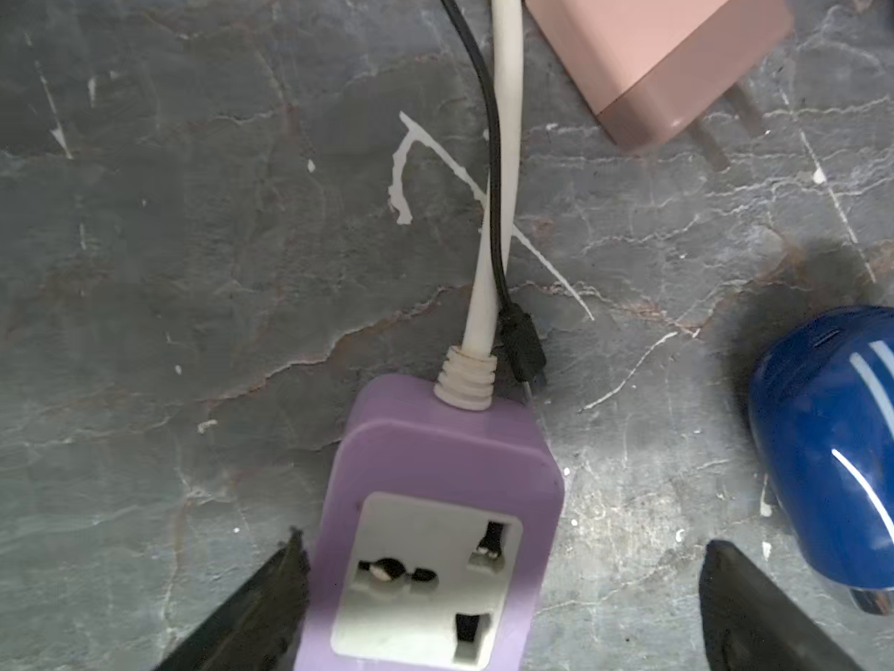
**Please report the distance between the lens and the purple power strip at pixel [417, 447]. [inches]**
Around 3.8 in

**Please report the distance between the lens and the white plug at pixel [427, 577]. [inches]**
Around 4.0 in

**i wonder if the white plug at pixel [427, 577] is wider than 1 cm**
Yes

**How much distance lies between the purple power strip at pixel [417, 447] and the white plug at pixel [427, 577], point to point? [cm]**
Around 2.7 cm

